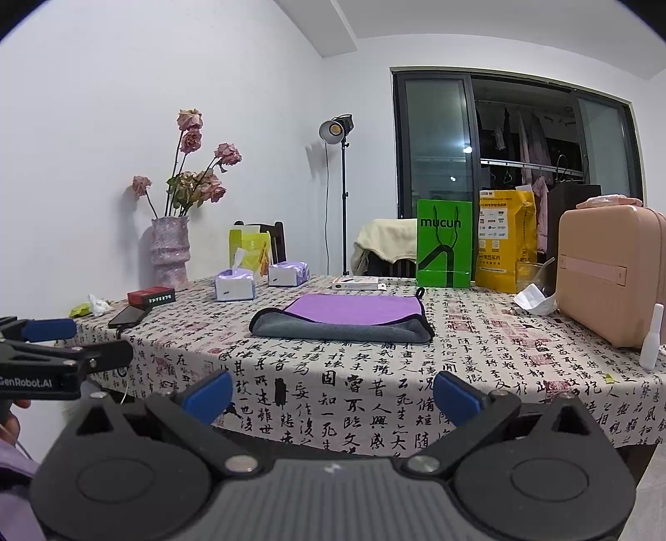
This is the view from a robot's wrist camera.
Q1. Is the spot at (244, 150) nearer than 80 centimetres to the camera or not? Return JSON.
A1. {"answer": false}

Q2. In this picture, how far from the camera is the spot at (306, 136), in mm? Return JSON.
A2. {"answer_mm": 1996}

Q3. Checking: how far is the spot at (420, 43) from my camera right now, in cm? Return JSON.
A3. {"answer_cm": 187.4}

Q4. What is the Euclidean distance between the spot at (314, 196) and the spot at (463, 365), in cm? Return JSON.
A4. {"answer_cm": 200.0}

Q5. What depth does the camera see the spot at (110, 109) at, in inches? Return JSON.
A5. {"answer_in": 24.3}

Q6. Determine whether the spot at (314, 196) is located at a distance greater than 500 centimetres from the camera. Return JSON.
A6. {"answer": false}

